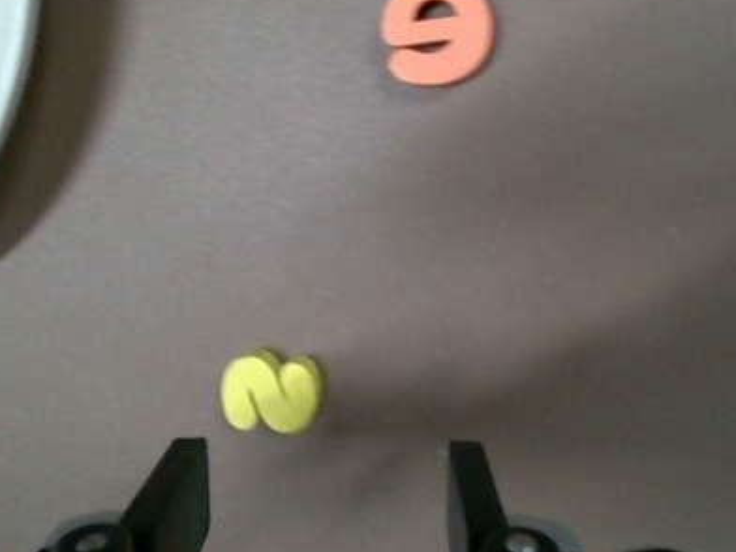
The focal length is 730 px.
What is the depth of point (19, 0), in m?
0.167
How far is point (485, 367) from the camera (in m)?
0.188
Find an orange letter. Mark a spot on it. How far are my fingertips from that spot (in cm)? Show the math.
Where the fingertips would meet: at (332, 479), depth ≈ 16.4 cm
Orange letter: at (464, 32), depth ≈ 17.1 cm
Forward = object depth − fingertip depth = 17.1 − 16.4 = 0.7 cm
Right of the fingertips ≈ 3.1 cm
Down from the fingertips ≈ -10.3 cm
Distance = √(forward² + right² + down²) = √(0.7² + 3.1² + (-10.3)²) = 10.8 cm
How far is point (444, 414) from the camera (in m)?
0.191
